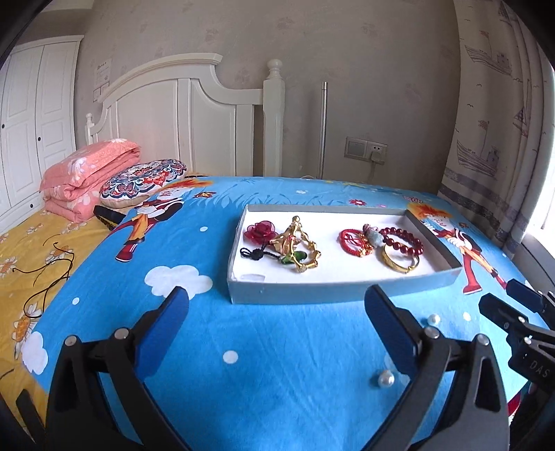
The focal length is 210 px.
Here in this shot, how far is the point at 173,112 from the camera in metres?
0.852

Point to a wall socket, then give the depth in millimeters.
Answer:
(366,149), 781 millimeters

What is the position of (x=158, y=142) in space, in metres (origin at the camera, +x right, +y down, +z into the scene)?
(-0.632, -0.456, 0.947)

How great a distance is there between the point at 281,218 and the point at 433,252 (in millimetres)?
248

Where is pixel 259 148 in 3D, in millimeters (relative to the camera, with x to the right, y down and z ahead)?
(-73, -340, 866)

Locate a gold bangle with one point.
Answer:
(401, 262)

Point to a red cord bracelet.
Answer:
(352,241)

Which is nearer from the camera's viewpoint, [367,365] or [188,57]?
[367,365]

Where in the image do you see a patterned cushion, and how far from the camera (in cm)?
(142, 180), 60.6 cm

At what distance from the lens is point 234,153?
88.5 cm

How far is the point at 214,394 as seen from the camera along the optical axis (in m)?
0.121

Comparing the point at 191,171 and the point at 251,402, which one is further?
the point at 191,171

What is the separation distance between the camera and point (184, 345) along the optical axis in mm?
157

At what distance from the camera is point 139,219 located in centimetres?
34.5

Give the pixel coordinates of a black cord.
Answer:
(51,286)

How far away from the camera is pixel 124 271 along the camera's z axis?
22.8 centimetres

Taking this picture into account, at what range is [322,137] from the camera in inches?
28.72

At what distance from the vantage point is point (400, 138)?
0.717m

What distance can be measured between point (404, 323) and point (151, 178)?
2.480ft

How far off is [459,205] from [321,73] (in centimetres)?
69.6

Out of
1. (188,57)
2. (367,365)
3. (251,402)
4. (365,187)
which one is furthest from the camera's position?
(188,57)

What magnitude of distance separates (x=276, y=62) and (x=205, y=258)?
0.790 m

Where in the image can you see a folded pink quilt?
(87, 177)
